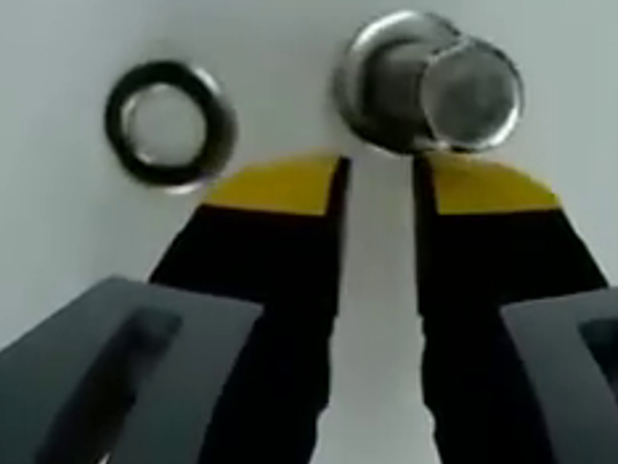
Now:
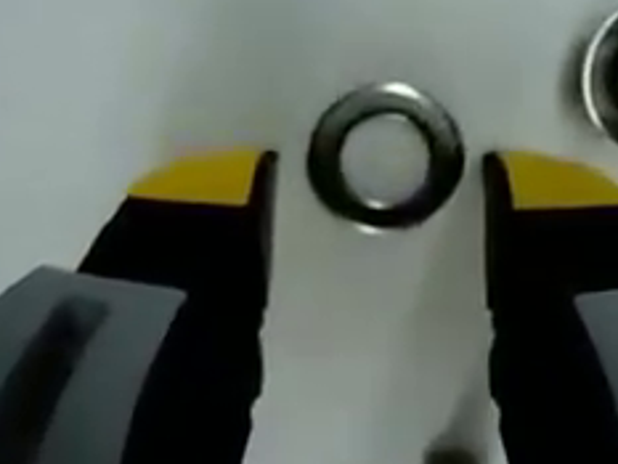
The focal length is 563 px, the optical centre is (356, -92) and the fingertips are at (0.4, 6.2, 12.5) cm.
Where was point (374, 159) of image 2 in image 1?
[155, 123]
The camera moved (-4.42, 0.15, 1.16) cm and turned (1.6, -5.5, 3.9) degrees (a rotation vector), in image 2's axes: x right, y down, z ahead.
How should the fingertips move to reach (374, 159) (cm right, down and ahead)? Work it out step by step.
Match in image 1: (155, 123)
Lens distortion: too large to triangulate
Depth ≈ 12.0 cm
Right of the camera ≈ 0.4 cm
Down from the camera ≈ 5.8 cm
From the fingertips = (right, down, depth) - fingertips = (0.4, 5.8, 12.0) - (0.4, 6.2, 12.5) = (0.0, -0.4, -0.5) cm
Is that point where the fingertips would close? yes
